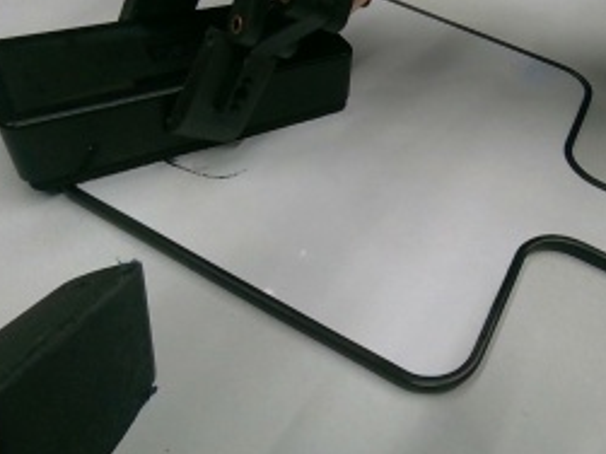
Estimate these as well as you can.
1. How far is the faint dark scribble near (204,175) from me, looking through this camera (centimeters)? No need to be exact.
20 centimeters
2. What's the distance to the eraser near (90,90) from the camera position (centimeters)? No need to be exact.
19 centimeters
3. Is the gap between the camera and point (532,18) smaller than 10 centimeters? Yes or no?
no
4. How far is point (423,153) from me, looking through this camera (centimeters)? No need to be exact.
21 centimeters
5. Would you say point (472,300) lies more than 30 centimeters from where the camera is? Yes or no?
no
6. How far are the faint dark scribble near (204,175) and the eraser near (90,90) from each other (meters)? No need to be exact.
0.05 meters
